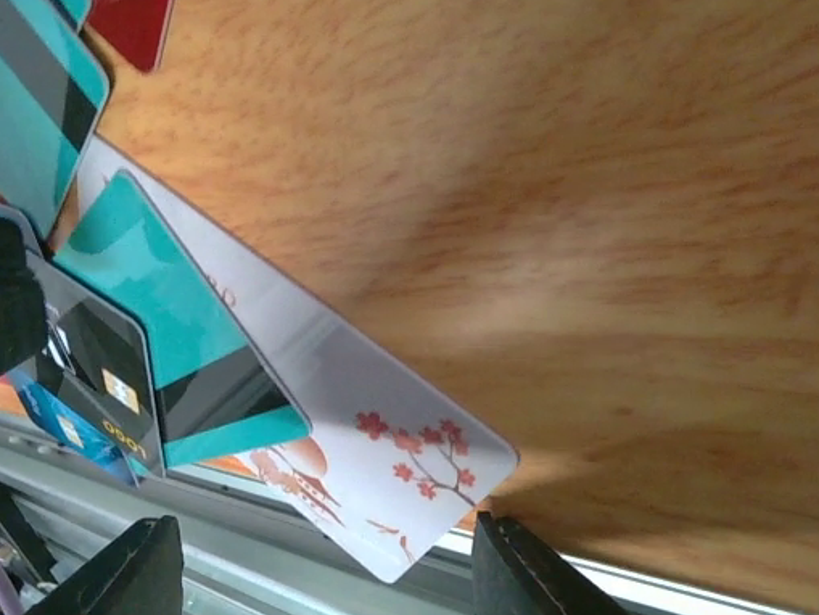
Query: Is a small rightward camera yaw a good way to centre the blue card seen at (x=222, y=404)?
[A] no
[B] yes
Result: A
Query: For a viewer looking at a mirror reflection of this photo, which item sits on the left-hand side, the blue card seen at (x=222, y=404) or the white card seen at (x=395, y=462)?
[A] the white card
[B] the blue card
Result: A
